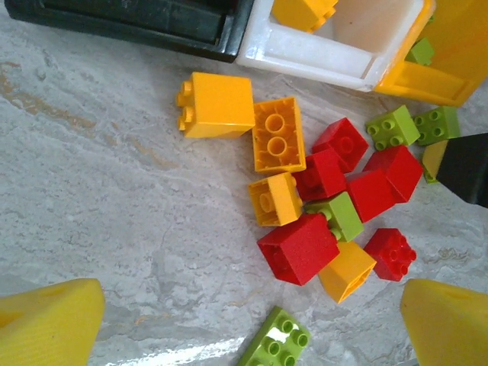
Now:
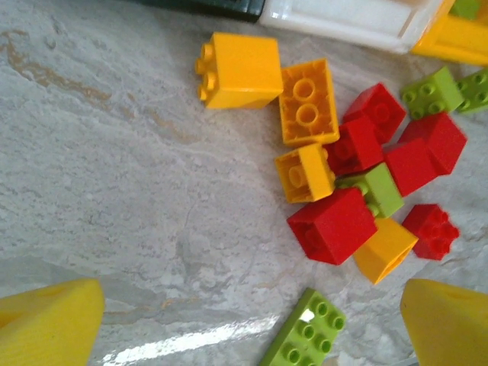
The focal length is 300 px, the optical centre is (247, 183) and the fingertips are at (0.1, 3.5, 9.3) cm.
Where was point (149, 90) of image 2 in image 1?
[132, 119]
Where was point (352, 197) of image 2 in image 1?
[317, 222]
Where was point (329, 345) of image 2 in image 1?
[293, 361]
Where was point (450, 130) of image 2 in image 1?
[407, 162]
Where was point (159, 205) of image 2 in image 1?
[137, 227]
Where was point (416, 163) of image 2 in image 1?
[376, 192]
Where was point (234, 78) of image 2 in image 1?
[210, 113]
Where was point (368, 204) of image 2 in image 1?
[331, 229]
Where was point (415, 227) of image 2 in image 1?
[376, 250]
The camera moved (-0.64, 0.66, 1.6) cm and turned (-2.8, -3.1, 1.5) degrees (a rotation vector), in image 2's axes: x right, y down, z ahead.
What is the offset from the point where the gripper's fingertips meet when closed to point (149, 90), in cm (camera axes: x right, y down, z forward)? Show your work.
Match in image 1: (132, 119)
Lens distortion: small
Corrected for the turn = (132, 119) rotated by (2.8, 3.1, -1.5) degrees = (147, 108)
Disparity in y = 108 - 90 = 18 px
Pixels from centre = 108 - 183 = -75 px
Depth = (focal length * move down - pixels from centre * move ahead) / disparity = (300 * 0.66 - (-75) * 1.6) / 18 = (198 - (-120)) / 18 = 318 / 18 = 17.7 cm
Right of the camera = (x - centre x) * depth / focal length = (149 - 247) * 17.7 / 300 = -5.8 cm
Down from the camera = (y - centre y) * depth / focal length = (90 - 183) * 17.7 / 300 = -5.5 cm
From the fingertips = (right, down, depth) - fingertips = (-5.8, -5.5, 17.7) - (0.1, 3.5, 9.3) = (-5.9, -9.0, 8.4) cm
Between the fingers? no
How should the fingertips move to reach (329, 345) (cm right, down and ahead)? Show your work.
Match in image 1: (293, 361)
Lens distortion: small
Corrected for the turn = (293, 361) rotated by (2.8, 3.1, -1.5) degrees = (313, 342)
Disparity in x = 313 - 329 = -16 px
Pixels from centre = 313 - 247 = 66 px
Depth = (focal length * move right - pixels from centre * move ahead) / disparity = (300 * (-0.64) - 66 * 1.6) / (-16) = (-192 - 105.6) / (-16) = -297.6 / (-16) = 18.6 cm
Right of the camera ~ 5.1 cm
Down from the camera ~ 10.2 cm
From the fingertips = (right, down, depth) - fingertips = (5.1, 10.2, 18.6) - (0.1, 3.5, 9.3) = (5.0, 6.7, 9.3) cm
Between the fingers? no
